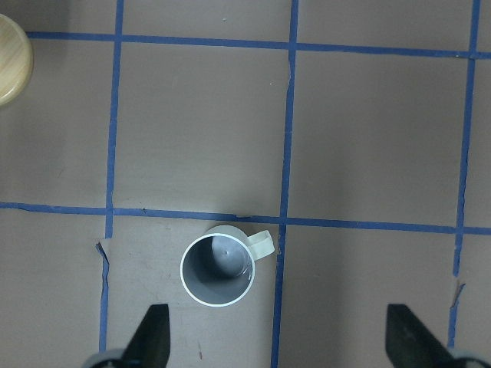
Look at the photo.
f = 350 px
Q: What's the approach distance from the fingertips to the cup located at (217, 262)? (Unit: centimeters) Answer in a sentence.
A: The forward distance from the fingertips along the approach axis to the cup located at (217, 262) is 32.5 cm.
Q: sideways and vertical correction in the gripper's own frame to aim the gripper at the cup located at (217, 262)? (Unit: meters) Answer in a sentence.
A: To line the gripper up with the cup located at (217, 262) in its own frame, it should move 0.054 m to the left and 0.084 m down.
